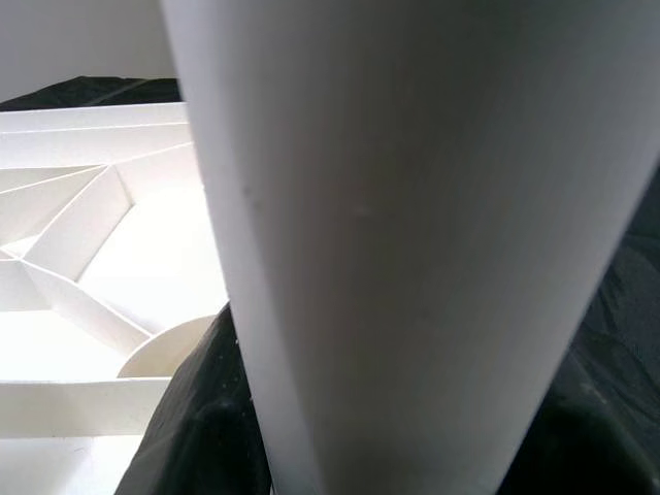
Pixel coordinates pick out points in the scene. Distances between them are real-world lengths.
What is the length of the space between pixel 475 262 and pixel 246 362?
0.035m

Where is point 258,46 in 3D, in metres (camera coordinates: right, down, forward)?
(-0.007, -0.021, 0.044)

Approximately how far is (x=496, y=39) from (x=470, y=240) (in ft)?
0.070

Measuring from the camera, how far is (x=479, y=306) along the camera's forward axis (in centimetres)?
5.3

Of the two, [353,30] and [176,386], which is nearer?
[353,30]

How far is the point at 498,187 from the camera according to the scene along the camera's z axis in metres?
0.046

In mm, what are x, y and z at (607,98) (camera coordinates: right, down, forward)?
(29, -15, 43)

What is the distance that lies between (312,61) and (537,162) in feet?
0.086

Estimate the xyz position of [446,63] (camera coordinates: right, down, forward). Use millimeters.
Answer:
(11, -18, 41)

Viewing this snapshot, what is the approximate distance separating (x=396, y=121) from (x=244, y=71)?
0.018 m

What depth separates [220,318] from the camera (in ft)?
0.236

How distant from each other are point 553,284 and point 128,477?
61mm

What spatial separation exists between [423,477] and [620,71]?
2.15 inches

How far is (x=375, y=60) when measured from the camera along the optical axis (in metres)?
0.042

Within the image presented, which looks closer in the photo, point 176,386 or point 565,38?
point 565,38

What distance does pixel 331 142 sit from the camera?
0.152 ft

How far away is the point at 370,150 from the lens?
0.046m

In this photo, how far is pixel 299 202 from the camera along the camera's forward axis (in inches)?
1.98

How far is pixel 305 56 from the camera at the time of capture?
0.043 meters

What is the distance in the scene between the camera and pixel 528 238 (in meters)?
0.049
